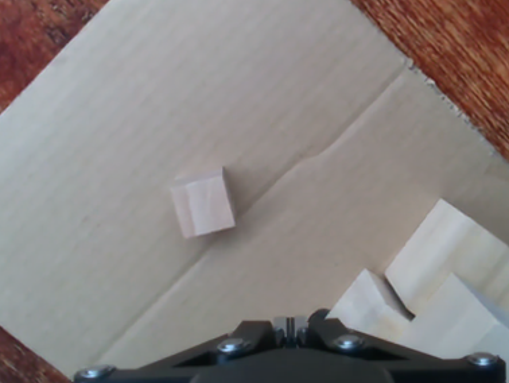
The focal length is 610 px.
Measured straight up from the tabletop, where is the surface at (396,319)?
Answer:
2.7 inches
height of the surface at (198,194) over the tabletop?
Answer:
1.5 inches
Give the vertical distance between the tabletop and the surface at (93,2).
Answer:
0.0 inches
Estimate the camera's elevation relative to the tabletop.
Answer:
14.7 inches
